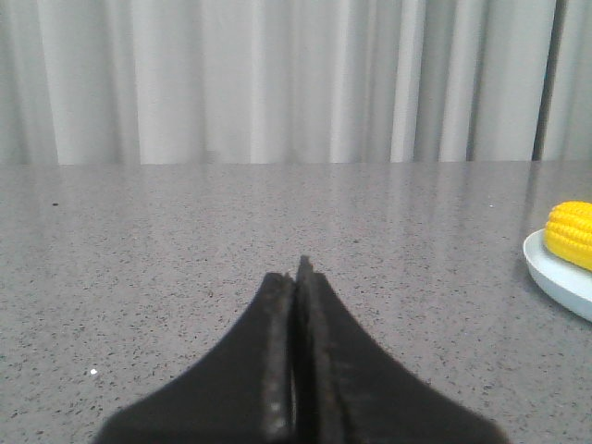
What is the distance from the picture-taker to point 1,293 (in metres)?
0.34

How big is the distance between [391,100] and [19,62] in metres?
0.59

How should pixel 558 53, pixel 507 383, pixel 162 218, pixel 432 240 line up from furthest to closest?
pixel 558 53, pixel 162 218, pixel 432 240, pixel 507 383

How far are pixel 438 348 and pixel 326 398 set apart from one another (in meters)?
0.23

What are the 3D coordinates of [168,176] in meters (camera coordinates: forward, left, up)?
(0.684, 0.193, 0.038)

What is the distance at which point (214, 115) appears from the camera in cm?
74.6

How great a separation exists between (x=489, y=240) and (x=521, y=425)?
9.67 inches

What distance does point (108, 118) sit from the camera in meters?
0.74

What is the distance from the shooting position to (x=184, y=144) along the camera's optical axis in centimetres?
74.9

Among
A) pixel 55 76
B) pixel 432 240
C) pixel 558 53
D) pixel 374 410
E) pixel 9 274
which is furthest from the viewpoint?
pixel 558 53

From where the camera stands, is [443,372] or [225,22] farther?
[225,22]

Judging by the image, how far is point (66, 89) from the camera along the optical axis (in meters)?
0.70

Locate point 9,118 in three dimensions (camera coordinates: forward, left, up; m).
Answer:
(0.730, 0.458, 0.132)

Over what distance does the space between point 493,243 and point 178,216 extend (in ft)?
1.07

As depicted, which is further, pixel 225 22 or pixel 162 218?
pixel 225 22

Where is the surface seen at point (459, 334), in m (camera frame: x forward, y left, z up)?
(0.294, -0.105, -0.086)

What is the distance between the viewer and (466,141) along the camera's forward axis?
30.80 inches

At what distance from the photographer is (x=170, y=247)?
0.42 m

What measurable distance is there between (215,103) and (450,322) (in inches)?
21.58

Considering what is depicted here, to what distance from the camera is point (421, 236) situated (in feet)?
1.48

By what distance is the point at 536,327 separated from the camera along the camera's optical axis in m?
0.30

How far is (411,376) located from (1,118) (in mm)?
826

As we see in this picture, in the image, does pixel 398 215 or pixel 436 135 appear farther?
pixel 436 135
